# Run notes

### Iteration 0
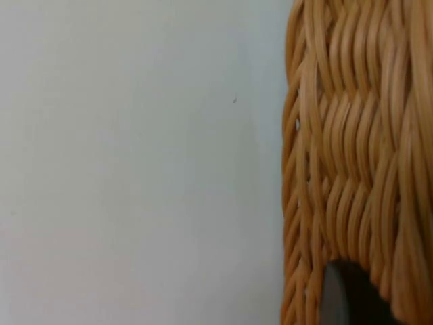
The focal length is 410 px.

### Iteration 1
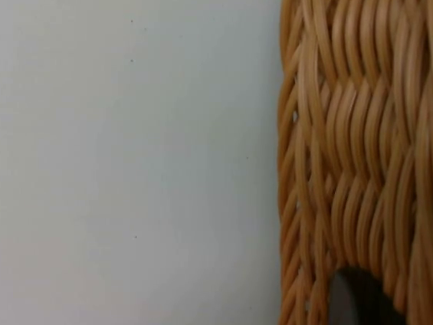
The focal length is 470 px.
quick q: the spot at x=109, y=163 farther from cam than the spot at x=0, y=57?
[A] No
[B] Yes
[B]
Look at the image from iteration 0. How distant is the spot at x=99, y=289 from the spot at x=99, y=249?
0.020 metres
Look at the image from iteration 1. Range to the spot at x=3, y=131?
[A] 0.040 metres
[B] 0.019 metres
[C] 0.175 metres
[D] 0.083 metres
[C]
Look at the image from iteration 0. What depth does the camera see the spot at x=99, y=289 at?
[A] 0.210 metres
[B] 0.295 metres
[A]
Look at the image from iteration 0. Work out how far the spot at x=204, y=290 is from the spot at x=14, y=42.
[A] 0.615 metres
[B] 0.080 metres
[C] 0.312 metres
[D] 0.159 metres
[D]
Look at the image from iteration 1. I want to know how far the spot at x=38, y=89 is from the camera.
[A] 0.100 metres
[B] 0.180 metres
[B]
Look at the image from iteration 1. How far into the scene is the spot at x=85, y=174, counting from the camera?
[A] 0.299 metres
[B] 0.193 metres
[B]
